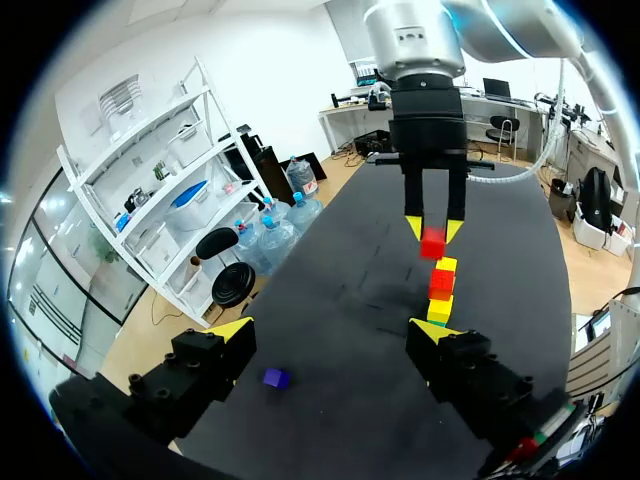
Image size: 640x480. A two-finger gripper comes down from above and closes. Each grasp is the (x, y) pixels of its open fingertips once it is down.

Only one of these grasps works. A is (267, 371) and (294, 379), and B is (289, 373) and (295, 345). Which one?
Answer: A

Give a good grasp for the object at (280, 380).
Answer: [[277, 394], [282, 366]]

